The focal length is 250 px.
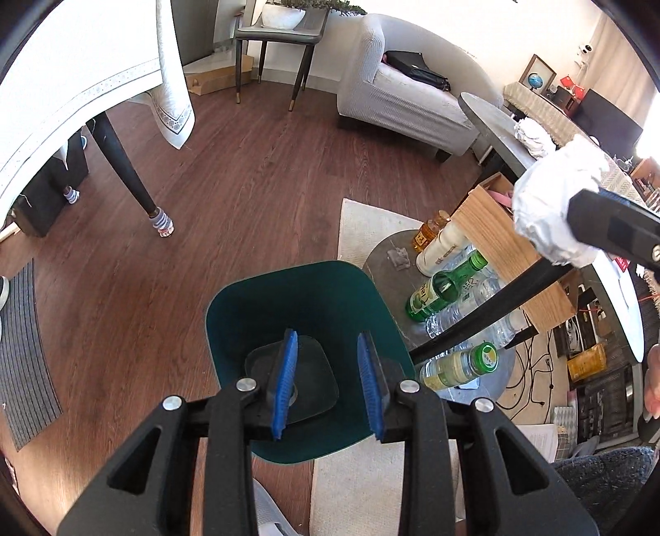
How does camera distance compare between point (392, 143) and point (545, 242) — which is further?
point (392, 143)

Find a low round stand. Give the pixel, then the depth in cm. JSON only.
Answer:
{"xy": [383, 264], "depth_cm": 55.7}

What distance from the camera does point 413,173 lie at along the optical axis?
1.05 meters

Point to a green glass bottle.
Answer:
[441,288]

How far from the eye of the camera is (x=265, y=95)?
3.854 feet

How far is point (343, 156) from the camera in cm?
97.3

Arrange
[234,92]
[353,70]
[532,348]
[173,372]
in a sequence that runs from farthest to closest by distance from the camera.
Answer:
[234,92], [353,70], [532,348], [173,372]

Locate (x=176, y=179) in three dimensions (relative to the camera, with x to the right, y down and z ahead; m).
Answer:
(-0.518, -0.324, 0.717)

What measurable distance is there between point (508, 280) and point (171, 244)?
2.497ft

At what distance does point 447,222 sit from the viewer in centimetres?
51.0

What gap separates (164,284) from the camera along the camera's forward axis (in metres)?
0.54

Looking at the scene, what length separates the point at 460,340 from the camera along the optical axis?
299mm

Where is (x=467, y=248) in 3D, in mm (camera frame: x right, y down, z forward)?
(290, -52, 470)

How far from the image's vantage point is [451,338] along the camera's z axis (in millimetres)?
310

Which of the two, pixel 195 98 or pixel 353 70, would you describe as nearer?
pixel 353 70

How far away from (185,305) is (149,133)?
2.991 ft

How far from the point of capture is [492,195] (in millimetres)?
317

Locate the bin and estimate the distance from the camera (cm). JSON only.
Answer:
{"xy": [231, 313], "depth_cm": 31.9}

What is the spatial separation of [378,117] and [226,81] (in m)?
0.97

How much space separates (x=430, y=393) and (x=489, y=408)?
0.02m
